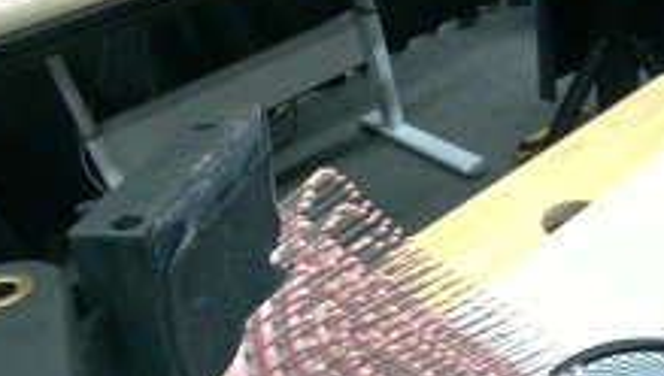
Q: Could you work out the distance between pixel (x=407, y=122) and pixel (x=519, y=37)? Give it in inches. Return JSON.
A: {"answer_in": 25.6}
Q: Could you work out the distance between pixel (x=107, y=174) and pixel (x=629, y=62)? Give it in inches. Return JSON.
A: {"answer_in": 48.5}
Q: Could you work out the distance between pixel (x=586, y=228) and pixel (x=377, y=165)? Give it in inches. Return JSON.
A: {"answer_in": 56.5}
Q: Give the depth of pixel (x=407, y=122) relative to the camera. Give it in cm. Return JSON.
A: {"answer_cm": 201.4}
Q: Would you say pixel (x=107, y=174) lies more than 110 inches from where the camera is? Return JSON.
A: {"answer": false}
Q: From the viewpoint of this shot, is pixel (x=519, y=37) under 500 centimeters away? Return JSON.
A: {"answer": true}
